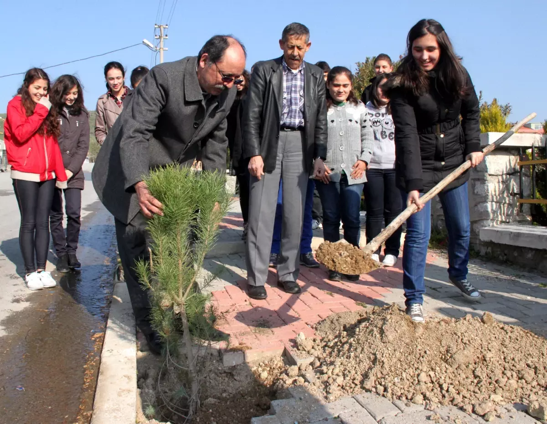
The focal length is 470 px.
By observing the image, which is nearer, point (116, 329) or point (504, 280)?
point (116, 329)

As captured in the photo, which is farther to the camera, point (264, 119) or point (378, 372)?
point (264, 119)

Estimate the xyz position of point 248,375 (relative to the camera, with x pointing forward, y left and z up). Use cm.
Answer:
(293, 16, -101)

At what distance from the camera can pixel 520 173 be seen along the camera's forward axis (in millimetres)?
5531

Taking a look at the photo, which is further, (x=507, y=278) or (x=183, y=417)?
(x=507, y=278)

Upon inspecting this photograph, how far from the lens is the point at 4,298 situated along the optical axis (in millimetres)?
4395

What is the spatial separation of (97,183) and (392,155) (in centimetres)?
304

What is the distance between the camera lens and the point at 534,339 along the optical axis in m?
2.82

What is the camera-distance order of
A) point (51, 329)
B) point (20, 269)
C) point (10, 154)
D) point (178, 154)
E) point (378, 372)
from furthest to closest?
point (20, 269), point (10, 154), point (51, 329), point (178, 154), point (378, 372)

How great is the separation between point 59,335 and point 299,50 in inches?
118

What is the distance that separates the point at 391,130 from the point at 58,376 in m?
3.90

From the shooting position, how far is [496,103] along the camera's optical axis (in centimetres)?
606

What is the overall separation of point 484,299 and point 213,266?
271 centimetres

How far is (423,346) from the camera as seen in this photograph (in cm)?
269

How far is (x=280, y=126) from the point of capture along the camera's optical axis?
13.7 feet

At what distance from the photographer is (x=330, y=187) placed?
4.77 meters

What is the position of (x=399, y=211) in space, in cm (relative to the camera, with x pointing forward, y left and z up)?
(509, -136, 1)

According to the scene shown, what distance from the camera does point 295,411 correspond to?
7.73 feet

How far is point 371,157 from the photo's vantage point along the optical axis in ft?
16.3

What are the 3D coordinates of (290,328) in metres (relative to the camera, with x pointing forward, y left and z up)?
(3.42, -0.12, -0.84)

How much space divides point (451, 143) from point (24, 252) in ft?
13.3

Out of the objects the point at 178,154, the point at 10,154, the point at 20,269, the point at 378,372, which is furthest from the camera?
the point at 20,269

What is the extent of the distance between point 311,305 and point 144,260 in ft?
4.87
